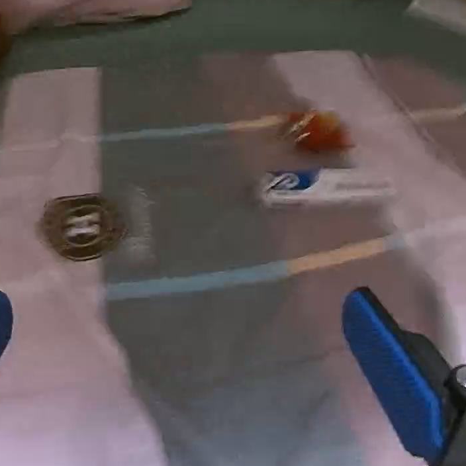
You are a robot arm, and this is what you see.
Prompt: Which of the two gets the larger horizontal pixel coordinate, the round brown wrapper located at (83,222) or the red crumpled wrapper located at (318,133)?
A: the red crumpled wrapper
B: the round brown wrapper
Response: A

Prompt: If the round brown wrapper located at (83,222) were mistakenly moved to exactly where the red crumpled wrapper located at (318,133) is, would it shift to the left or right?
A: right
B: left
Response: A

